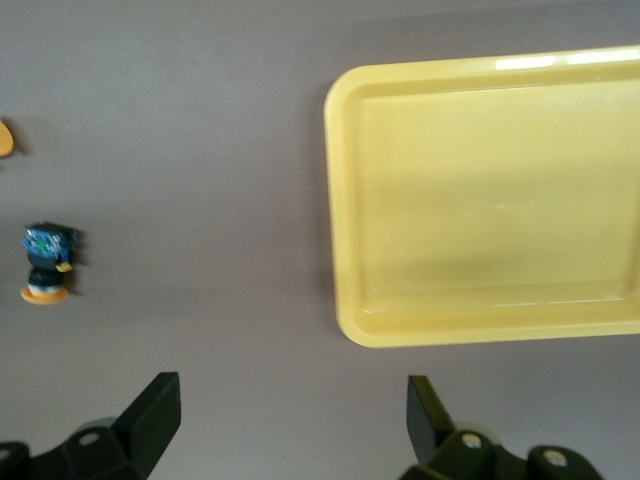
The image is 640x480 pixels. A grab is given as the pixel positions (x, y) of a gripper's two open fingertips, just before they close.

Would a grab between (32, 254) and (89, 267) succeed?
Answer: Yes

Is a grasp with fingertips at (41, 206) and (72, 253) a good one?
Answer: No

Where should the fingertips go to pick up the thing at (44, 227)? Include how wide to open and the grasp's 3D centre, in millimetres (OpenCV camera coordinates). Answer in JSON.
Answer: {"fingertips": [[26, 272], [77, 280]], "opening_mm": 54, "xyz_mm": [-284, 37, 403]}

